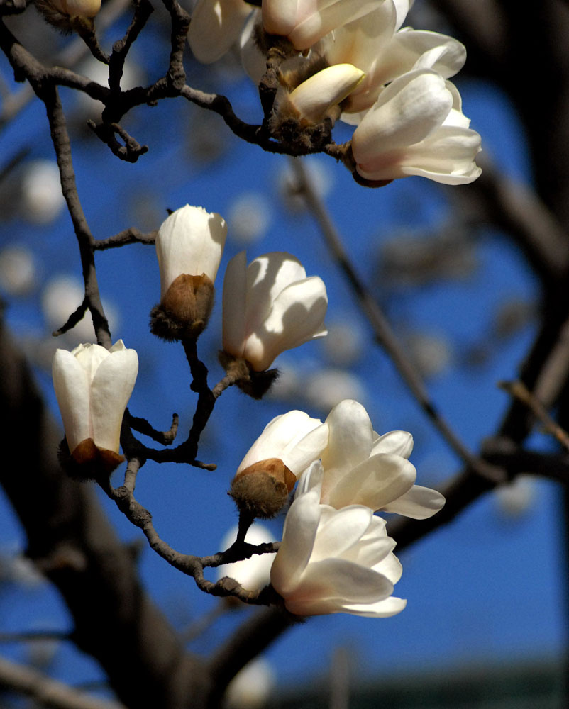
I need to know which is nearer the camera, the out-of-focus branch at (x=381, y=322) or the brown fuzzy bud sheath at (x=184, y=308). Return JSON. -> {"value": "brown fuzzy bud sheath"}
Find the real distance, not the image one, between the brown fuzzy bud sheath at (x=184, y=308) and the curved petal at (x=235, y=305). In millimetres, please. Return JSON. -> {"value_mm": 37}
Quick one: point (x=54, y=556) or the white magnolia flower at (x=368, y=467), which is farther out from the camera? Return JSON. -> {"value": "point (x=54, y=556)"}
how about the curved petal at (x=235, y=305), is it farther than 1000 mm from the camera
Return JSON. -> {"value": false}
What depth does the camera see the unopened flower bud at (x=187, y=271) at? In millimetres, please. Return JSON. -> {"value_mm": 661}
